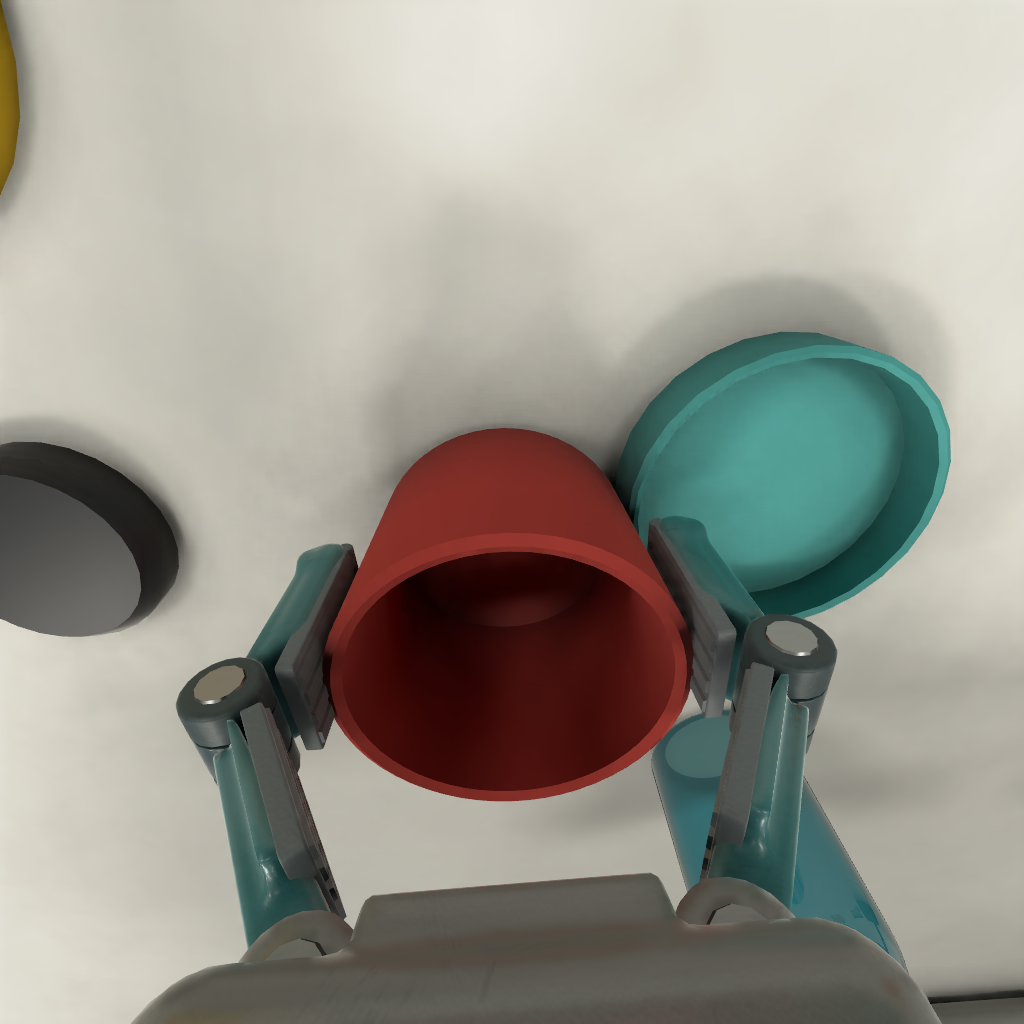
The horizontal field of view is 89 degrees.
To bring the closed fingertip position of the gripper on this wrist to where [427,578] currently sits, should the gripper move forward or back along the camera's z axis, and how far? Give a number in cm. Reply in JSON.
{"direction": "forward", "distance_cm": 3.6}

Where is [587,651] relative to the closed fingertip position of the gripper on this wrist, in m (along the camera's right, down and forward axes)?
(0.025, 0.024, 0.023)

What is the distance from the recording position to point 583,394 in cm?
14.9

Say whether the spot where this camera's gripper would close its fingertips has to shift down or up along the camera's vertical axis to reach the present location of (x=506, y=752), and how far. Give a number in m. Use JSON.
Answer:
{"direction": "down", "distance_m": 0.046}

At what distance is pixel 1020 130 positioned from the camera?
122mm

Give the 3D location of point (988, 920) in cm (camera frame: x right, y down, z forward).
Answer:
(28.7, 24.6, 31.3)

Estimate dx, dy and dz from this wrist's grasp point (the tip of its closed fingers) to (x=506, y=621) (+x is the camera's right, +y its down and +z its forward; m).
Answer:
(0.000, 0.019, 0.045)

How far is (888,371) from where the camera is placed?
0.131 meters

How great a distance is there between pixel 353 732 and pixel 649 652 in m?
0.073

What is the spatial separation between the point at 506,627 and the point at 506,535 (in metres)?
0.094

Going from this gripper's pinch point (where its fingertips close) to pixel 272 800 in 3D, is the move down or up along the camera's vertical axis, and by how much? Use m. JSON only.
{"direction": "down", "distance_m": 0.023}

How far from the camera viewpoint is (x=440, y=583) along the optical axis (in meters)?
0.172

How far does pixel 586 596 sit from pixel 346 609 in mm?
94

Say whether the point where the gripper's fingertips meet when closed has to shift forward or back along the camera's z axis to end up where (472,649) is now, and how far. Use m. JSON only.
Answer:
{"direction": "forward", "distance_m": 0.035}

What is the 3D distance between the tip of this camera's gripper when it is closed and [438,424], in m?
0.052

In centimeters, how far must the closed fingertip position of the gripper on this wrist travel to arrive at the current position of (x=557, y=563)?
3.8

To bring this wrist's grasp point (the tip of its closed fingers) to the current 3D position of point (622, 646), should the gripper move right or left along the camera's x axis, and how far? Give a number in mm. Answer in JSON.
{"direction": "right", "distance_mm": 33}

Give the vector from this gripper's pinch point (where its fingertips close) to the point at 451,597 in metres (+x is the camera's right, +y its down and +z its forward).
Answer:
(-0.019, 0.010, 0.040)

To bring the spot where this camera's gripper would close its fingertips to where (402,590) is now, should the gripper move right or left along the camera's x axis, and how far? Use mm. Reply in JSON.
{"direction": "left", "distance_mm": 33}

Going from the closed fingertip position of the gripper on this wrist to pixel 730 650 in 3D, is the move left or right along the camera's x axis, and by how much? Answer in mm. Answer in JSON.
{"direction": "right", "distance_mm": 44}
